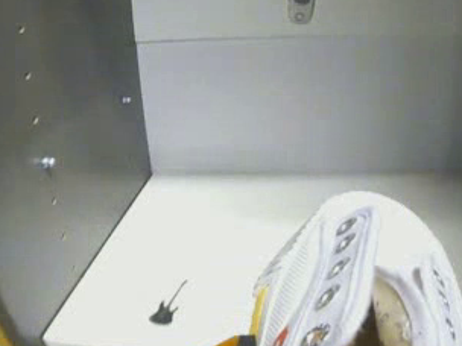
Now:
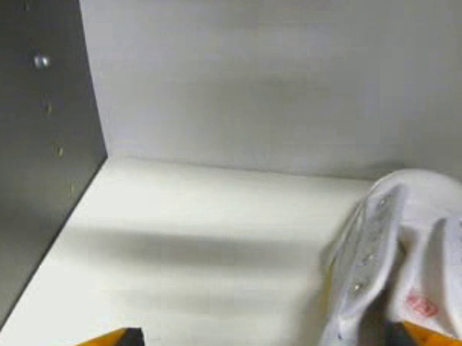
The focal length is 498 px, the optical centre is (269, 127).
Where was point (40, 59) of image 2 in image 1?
[125, 99]
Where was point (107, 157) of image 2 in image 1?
[149, 174]
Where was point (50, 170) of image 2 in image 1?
[123, 167]
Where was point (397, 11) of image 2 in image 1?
[315, 65]
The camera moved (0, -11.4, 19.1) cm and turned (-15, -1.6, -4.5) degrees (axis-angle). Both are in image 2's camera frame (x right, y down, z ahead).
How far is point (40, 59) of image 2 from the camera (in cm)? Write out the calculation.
Same point in image 1: (125, 99)
Lens distortion: too large to triangulate
Depth ≈ 23.8 cm
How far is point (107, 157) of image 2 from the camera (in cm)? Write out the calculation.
Same point in image 1: (149, 174)
Lens distortion: too large to triangulate
Depth ≈ 33.9 cm
